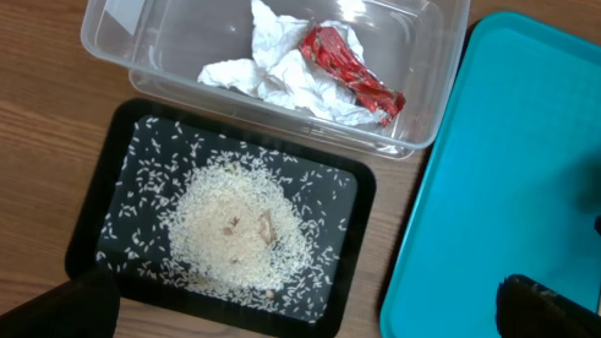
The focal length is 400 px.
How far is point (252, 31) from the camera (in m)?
0.443
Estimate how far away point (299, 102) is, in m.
0.380
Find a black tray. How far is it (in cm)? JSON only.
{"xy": [141, 289], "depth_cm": 40.7}
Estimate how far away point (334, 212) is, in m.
0.434
